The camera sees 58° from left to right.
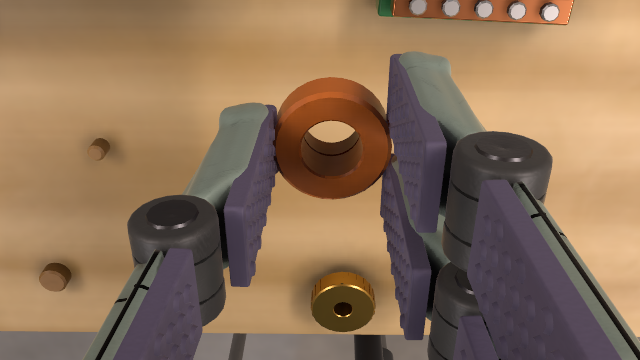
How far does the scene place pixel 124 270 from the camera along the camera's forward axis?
0.925 ft

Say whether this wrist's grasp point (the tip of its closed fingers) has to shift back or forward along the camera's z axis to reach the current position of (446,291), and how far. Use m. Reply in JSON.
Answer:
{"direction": "back", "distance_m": 0.030}

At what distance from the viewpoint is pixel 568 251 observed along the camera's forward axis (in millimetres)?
68

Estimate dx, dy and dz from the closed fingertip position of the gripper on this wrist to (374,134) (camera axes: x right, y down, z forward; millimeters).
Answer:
(10, -9, 6)

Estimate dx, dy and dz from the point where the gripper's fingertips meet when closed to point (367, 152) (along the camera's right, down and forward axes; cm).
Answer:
(0.9, -0.5, 0.9)

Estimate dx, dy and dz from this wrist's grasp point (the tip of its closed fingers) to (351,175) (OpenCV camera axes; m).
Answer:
(0.005, 0.001, 0.012)

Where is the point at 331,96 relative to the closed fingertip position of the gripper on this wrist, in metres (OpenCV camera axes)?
(0.000, -0.017, 0.002)

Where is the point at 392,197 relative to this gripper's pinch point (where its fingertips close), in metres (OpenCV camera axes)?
(0.014, 0.006, 0.001)

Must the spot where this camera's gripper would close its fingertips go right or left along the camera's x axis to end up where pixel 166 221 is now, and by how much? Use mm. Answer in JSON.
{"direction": "left", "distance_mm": 27}

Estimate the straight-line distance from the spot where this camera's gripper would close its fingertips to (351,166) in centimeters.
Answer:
1.4

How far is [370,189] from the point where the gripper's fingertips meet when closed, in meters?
0.128

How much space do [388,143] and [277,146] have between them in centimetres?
2.7

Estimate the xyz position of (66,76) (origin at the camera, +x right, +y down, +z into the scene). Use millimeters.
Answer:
(-102, -42, 233)

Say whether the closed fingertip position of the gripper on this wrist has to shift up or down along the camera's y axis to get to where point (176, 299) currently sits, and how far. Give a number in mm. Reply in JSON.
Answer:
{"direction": "down", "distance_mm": 19}

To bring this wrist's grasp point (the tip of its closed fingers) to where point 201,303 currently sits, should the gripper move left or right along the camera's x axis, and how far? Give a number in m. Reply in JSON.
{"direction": "left", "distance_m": 0.023}

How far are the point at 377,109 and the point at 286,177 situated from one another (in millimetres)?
28

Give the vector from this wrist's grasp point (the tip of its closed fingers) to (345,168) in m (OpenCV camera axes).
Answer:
(0.004, -0.001, 0.014)

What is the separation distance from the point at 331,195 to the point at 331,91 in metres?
0.027

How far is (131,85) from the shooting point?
23.4 centimetres

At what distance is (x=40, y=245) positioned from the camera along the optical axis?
0.903 ft
